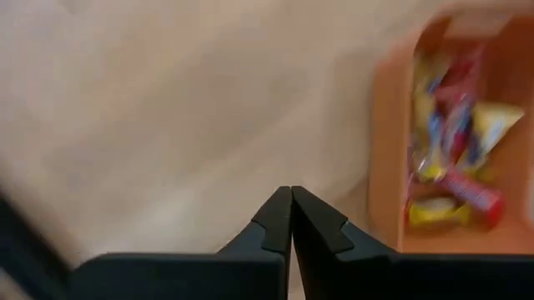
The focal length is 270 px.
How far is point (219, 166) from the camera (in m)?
0.207
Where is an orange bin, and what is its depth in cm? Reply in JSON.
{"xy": [468, 25], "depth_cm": 17.3}
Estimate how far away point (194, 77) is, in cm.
19.9
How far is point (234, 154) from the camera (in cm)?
20.7
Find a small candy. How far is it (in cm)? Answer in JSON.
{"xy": [485, 198], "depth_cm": 19.7}
